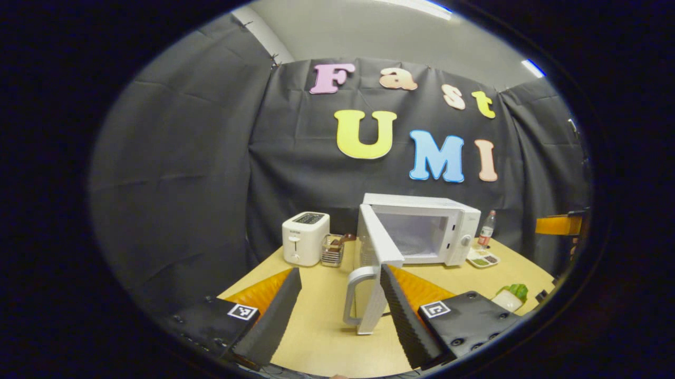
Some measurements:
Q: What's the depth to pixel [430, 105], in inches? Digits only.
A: 31.8
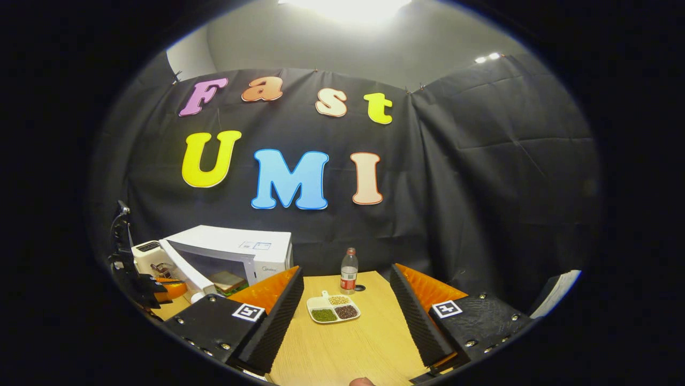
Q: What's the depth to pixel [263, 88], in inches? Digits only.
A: 28.1
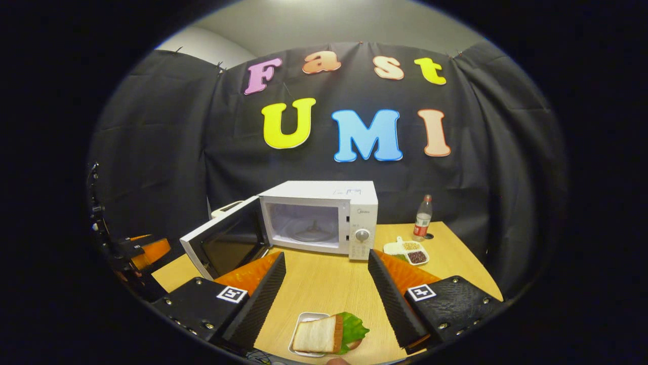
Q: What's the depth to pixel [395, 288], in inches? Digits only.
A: 3.0
